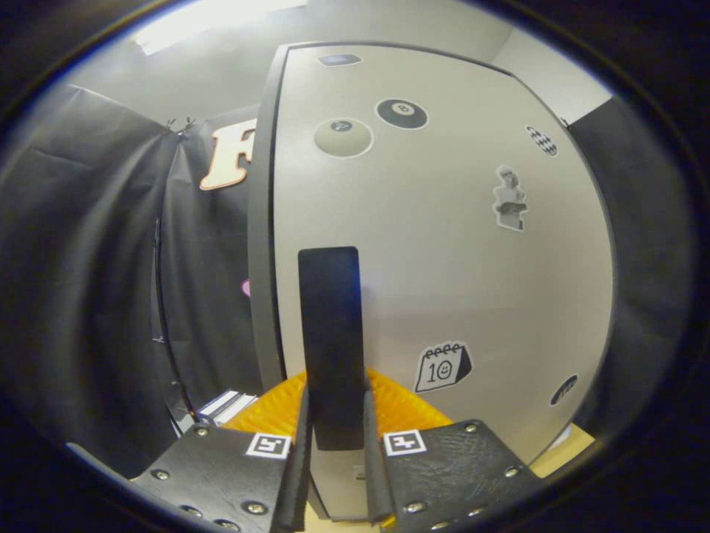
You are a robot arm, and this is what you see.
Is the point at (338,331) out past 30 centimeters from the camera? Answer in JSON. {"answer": false}
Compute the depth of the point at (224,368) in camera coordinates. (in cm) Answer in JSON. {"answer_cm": 71.4}
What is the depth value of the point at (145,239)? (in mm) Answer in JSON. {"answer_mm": 681}
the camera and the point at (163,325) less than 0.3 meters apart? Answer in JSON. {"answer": false}
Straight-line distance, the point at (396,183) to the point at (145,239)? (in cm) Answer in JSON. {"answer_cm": 98.2}
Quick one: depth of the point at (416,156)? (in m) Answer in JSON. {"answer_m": 0.193}
